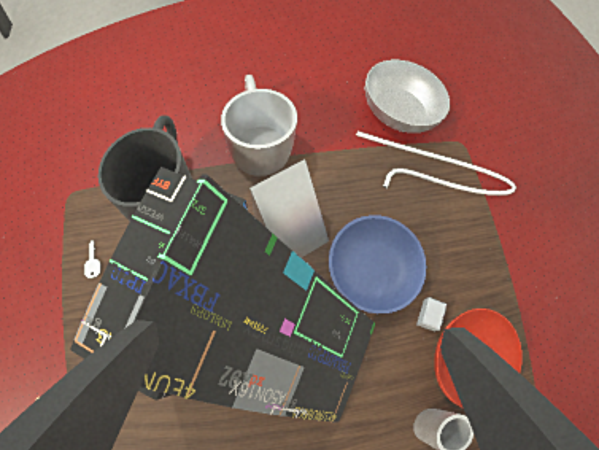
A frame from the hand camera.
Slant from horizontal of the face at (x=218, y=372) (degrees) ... 54 degrees
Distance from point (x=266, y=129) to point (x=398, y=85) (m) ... 0.190 metres
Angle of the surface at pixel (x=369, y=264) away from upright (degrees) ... 90 degrees
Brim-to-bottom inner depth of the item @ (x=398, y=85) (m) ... 0.035 metres
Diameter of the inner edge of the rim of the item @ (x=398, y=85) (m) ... 0.105 metres
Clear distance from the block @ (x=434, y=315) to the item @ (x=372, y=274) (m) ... 0.016 metres
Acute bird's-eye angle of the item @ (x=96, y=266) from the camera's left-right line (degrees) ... 79 degrees
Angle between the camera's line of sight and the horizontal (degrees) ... 69 degrees
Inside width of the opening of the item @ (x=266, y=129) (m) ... 0.067 metres
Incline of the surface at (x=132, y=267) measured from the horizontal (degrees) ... 0 degrees
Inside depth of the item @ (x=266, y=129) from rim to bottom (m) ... 0.058 metres
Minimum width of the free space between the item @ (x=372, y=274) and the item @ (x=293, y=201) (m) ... 0.016 metres
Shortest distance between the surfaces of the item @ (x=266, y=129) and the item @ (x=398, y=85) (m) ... 0.099 metres
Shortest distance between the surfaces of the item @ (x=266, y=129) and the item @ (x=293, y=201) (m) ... 0.035 metres
